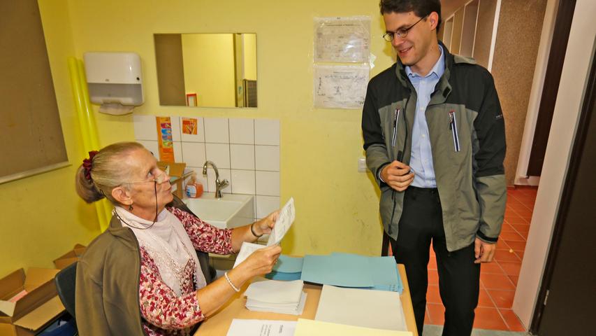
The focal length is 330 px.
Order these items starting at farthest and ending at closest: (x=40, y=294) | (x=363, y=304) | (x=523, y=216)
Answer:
1. (x=523, y=216)
2. (x=40, y=294)
3. (x=363, y=304)

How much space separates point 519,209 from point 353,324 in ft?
13.9

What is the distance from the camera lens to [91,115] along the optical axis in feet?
8.06

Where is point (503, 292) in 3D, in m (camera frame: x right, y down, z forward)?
(1.61, 0.97, 2.60)

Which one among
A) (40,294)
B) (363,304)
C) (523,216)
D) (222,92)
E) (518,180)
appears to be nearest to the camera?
(363,304)

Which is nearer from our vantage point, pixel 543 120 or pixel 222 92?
pixel 222 92

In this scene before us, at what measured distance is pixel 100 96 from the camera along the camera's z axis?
234 cm

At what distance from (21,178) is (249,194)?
4.63 feet

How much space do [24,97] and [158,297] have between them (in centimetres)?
178

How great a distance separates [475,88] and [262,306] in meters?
1.23

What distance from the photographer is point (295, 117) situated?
233 cm

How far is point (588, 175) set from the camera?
5.54ft

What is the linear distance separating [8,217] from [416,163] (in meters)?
2.33

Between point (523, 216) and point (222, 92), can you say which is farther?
point (523, 216)

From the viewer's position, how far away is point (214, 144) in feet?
8.03

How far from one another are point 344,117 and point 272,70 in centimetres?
59

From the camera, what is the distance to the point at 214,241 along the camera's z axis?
1512 mm

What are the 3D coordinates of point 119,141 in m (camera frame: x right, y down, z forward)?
(-1.36, -0.20, 2.53)

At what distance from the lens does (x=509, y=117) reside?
4770 mm

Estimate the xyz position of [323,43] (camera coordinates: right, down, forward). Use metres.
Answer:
(0.17, -0.82, 2.18)

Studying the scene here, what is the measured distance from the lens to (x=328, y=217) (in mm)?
2477

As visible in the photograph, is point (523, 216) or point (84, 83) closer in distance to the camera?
point (84, 83)

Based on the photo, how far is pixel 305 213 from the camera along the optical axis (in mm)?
2490
